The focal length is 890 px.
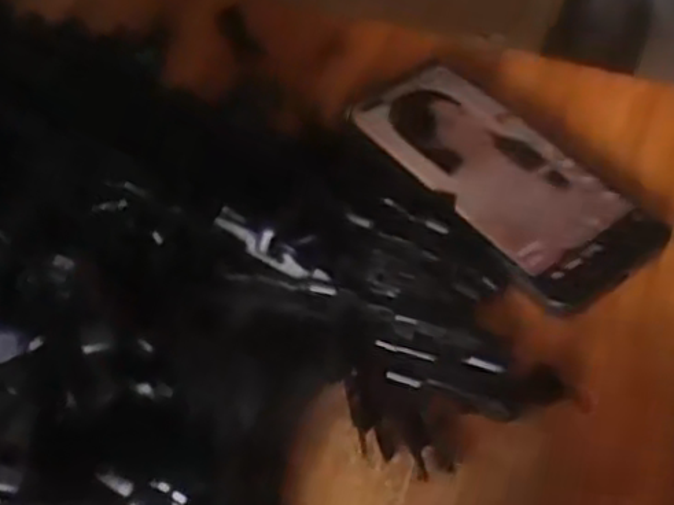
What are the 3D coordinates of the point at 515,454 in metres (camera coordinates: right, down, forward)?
(0.072, 0.082, 0.360)

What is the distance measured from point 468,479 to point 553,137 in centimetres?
19.5

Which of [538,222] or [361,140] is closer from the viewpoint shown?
[538,222]

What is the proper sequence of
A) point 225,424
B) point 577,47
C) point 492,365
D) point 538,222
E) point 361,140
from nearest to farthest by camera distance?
point 225,424, point 492,365, point 538,222, point 361,140, point 577,47

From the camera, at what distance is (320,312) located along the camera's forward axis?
372mm

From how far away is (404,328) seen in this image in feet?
1.238

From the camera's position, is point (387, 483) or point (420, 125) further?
point (420, 125)

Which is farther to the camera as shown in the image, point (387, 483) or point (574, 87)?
point (574, 87)

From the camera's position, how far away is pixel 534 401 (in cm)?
36.6

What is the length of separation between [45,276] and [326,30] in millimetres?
285

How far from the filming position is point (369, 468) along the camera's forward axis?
1.157ft

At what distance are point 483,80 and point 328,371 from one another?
21.2cm

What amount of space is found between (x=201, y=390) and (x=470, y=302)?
0.128 meters

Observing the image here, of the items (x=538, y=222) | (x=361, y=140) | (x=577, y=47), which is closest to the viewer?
(x=538, y=222)

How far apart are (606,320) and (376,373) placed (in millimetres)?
107

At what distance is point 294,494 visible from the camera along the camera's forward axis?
343mm

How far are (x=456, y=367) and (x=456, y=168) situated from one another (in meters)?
0.114

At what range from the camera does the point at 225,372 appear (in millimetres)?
344

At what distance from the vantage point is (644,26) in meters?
0.820

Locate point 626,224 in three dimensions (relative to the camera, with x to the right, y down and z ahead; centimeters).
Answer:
(13.5, -1.3, 41.7)

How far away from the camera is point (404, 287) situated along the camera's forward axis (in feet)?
1.269

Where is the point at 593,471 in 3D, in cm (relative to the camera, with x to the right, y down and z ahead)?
(10.3, 8.8, 35.8)

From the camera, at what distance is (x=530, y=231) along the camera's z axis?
1.362ft
